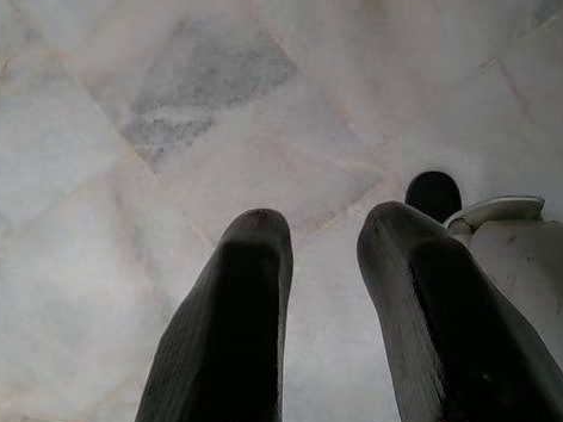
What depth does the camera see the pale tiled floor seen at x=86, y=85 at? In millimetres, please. roughly 717 mm
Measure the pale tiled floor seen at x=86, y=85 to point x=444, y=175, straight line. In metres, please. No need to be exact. roughly 0.53 m
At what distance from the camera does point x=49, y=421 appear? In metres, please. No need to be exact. roughly 0.78 m
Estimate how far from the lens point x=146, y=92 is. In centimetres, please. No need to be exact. roughly 70 cm
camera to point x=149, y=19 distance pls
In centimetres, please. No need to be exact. roughly 69 cm
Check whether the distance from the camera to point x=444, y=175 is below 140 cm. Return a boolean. true
